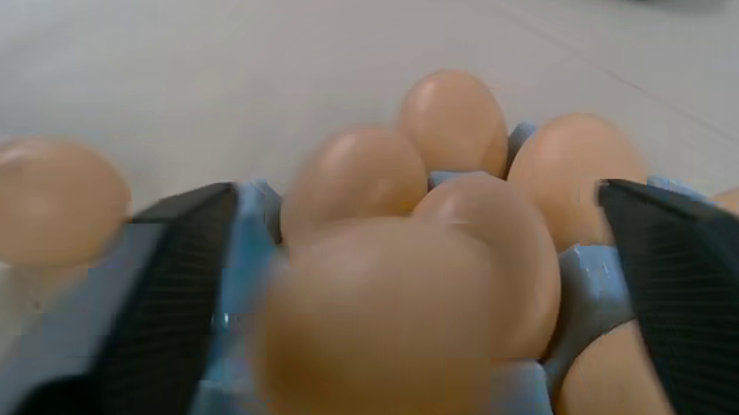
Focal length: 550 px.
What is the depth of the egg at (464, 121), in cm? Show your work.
Actual size ≈ 4.0 cm
Opposite edges: (399, 117), (504, 124)
Size in pixels = sqrt((504 - 399)^2 + (124 - 117)^2) = 105 px
Distance = focal length * actual size / size in pixels = 550 * 4.0 / 105 = 21.0 cm
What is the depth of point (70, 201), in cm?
17.7
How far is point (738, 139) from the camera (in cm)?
27.0
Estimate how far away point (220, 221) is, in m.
0.088
